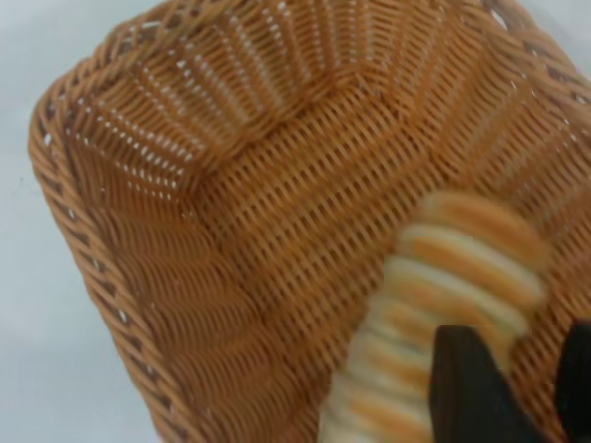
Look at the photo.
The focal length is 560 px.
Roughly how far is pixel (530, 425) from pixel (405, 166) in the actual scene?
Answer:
Around 215 mm.
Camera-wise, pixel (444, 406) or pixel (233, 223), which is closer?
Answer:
Pixel (444, 406).
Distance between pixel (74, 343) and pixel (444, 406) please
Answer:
Around 258 mm.
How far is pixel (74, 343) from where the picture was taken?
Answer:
Around 317 mm.
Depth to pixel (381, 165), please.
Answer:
Around 292 mm.
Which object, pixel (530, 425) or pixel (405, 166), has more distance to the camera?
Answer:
Pixel (405, 166).
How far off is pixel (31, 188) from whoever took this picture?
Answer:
Around 349 mm.
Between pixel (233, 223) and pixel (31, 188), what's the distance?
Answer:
Around 139 mm.
